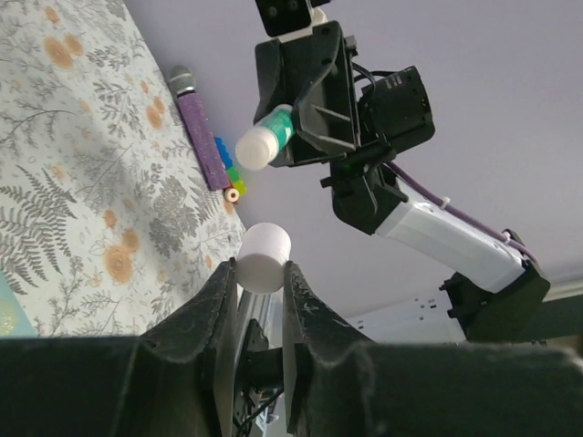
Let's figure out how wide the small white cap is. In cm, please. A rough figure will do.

2 cm

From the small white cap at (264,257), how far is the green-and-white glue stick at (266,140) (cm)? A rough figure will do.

7 cm

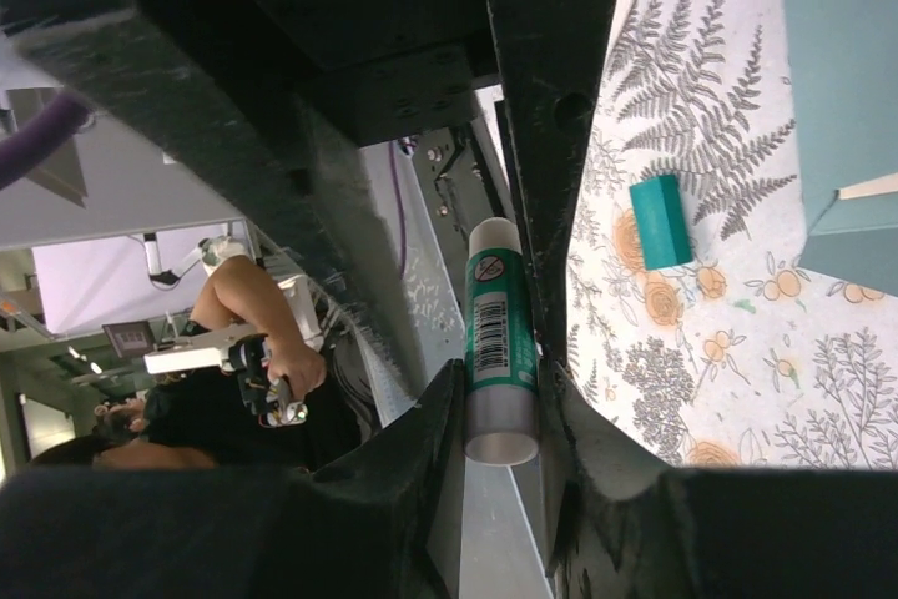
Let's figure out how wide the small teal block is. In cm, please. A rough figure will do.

3 cm

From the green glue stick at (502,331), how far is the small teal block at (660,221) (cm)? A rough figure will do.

19 cm

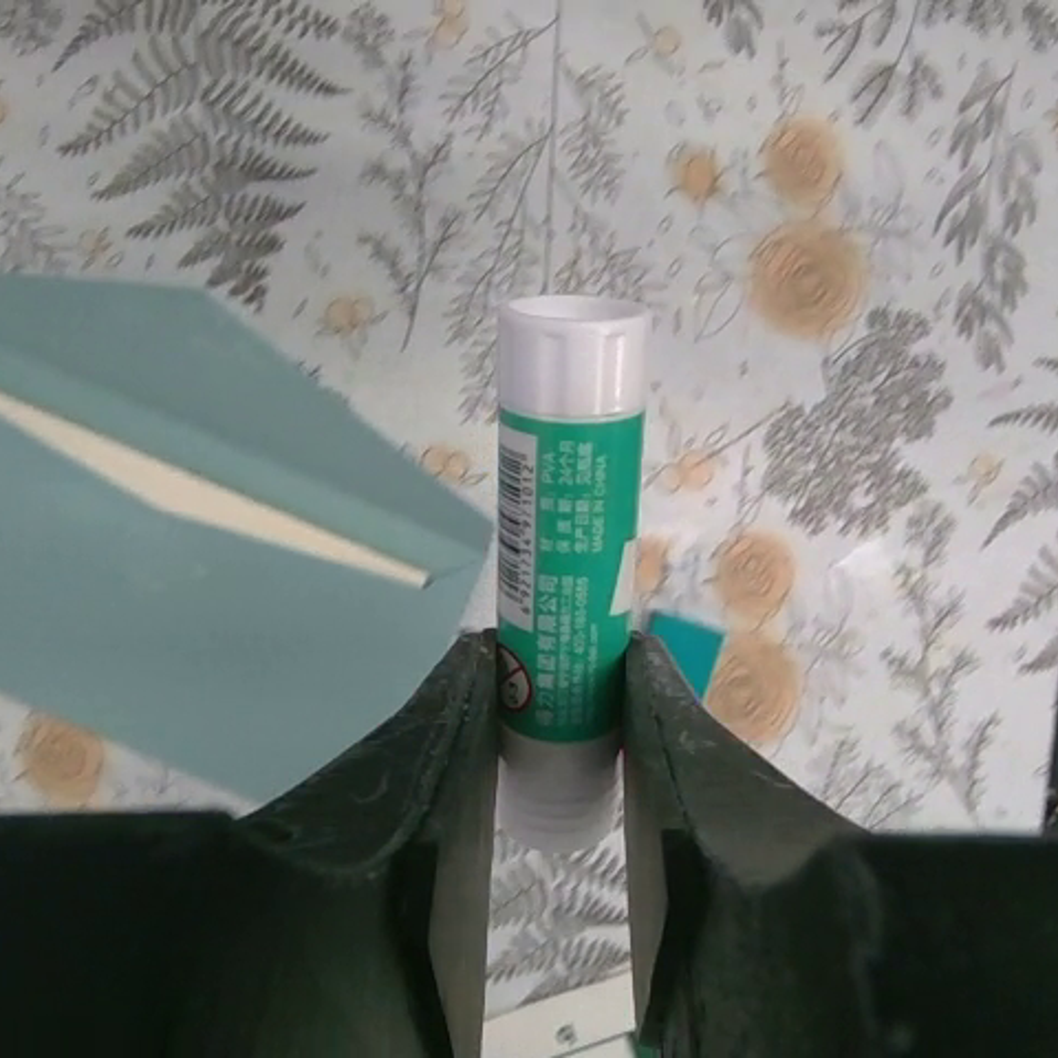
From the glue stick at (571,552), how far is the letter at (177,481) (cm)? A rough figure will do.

25 cm

